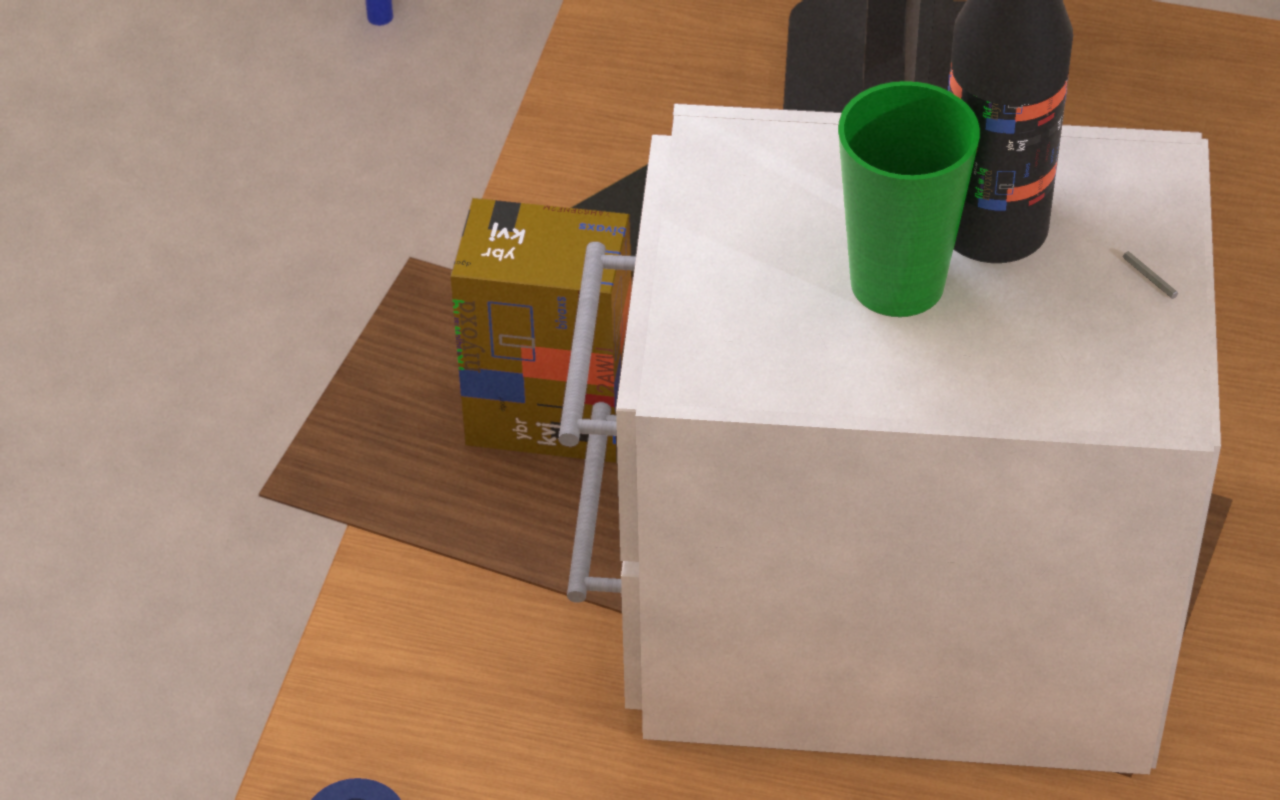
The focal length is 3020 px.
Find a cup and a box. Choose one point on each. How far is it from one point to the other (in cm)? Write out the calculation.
Cup: pixel (904, 209), depth ≈ 151.3 cm
Box: pixel (534, 322), depth ≈ 180.8 cm
Difference in the image plane ≈ 20.2 cm
Depth difference = 180.8 - 151.3 = 29.5 cm
Distance = √(difference in the image plane² + depth difference²) = √(20.2² + 29.5²) = 35.8 cm
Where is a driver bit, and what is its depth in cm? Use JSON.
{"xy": [1150, 275], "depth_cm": 159.6}
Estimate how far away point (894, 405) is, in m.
1.54
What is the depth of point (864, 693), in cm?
170.3
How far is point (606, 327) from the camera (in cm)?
180.1
